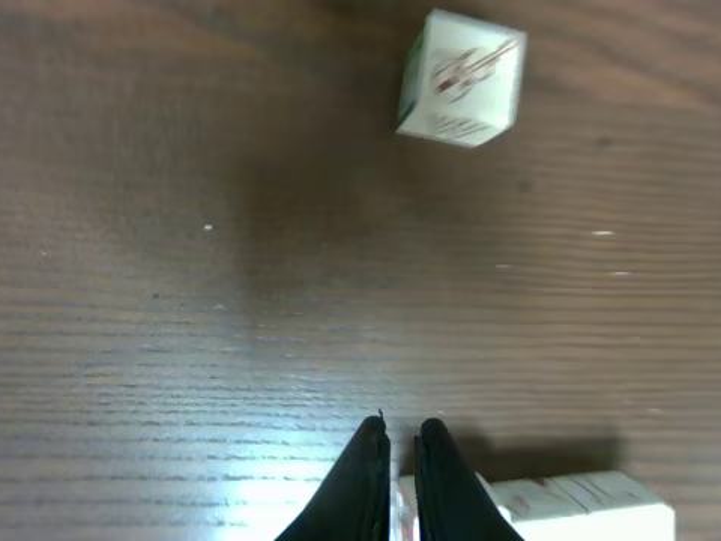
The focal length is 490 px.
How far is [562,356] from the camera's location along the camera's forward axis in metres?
0.182

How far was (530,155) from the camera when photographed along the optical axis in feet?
0.587

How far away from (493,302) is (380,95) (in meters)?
0.085

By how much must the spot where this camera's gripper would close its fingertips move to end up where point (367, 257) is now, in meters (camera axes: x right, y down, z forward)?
(-0.005, -0.038, 0.077)

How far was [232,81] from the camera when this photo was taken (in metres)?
0.165

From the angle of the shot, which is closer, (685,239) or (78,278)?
(78,278)

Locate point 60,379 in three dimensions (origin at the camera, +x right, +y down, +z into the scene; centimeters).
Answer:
(-9.4, 3.4, 16.1)

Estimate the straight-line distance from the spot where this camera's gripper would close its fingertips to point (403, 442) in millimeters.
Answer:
86

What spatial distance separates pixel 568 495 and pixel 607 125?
5.51 inches

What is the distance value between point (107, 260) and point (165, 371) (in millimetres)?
40

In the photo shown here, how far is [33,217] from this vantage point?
159 millimetres

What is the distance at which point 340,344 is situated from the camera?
0.172 meters

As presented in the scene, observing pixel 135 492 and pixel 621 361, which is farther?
pixel 621 361

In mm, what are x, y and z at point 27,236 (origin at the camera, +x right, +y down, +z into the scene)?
(-103, -10, 159)

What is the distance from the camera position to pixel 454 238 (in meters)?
0.176

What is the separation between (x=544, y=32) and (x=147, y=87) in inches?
5.60

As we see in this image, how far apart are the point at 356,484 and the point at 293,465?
0.113m

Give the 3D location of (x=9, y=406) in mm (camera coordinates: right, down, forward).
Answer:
(-108, 42, 160)

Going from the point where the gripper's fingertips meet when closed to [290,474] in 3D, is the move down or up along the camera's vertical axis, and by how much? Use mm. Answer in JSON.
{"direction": "down", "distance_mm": 37}

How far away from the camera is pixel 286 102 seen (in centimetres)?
16.8

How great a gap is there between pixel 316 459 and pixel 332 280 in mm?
63

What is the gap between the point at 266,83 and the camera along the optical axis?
0.547ft

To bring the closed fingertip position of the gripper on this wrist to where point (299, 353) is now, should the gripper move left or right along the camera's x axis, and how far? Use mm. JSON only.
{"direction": "left", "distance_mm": 28}

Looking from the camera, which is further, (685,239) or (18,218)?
(685,239)

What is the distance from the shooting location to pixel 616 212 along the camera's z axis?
0.604 feet
